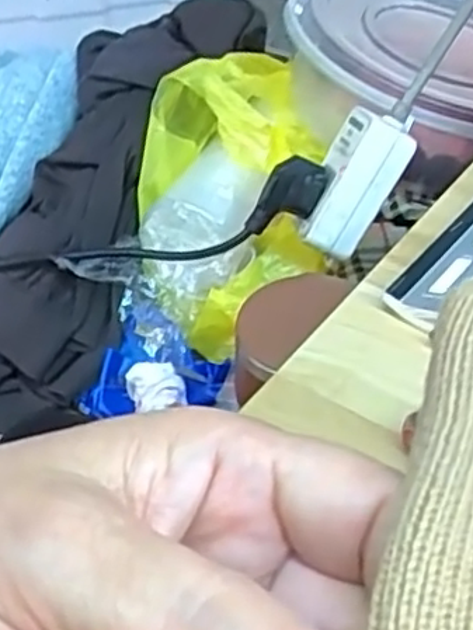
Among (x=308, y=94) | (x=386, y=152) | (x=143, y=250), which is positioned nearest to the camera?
(x=386, y=152)

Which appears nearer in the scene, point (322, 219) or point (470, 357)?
point (470, 357)

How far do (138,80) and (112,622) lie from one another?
0.609 meters

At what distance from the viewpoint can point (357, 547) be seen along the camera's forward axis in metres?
0.148

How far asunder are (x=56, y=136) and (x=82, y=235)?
9.2cm

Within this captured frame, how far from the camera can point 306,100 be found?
2.311ft

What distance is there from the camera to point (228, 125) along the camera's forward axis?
60.7 cm

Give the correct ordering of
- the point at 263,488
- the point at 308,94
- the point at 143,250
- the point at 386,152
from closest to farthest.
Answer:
the point at 263,488
the point at 386,152
the point at 143,250
the point at 308,94

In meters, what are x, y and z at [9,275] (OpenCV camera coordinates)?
(-0.170, -0.029, 0.633)

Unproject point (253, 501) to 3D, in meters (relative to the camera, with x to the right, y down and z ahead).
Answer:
(0.003, 0.034, 0.152)

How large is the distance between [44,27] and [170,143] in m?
0.603

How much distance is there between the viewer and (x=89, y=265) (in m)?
0.605

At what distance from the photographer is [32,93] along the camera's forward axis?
684 millimetres

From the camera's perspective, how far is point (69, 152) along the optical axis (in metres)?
0.656

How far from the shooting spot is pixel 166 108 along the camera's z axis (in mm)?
637

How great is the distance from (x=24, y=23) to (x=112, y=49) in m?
0.464

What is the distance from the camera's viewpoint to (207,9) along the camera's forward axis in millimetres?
784

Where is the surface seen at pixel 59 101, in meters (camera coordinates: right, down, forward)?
(-0.140, -0.167, 0.685)

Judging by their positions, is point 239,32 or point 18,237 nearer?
point 18,237

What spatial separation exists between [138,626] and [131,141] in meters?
0.563

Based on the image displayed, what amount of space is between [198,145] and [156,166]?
3.7cm

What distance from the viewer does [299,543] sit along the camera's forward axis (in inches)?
5.96

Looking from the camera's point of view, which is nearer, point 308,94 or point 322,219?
point 322,219
